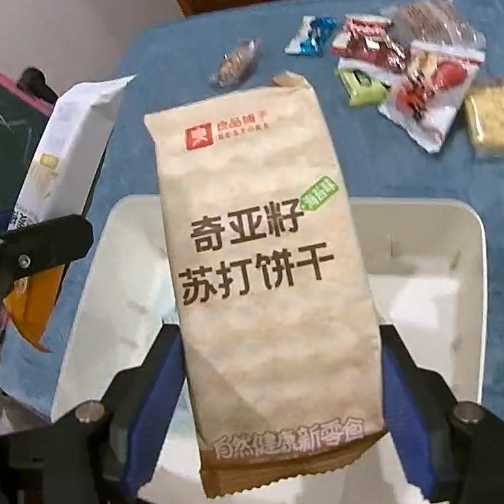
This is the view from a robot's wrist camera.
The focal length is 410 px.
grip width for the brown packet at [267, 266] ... 5.5 cm
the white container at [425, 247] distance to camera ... 32.3 cm
